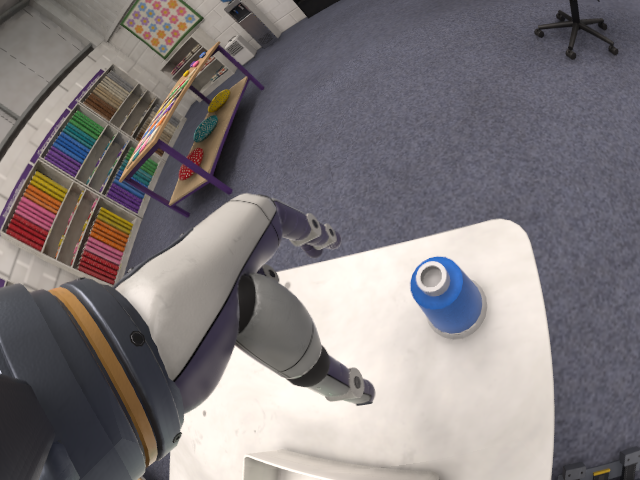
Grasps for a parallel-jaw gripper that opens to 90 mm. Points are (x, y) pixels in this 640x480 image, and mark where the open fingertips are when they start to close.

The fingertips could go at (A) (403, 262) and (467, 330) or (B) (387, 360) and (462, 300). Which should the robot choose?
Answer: A

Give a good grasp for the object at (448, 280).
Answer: [[413, 317], [473, 266]]

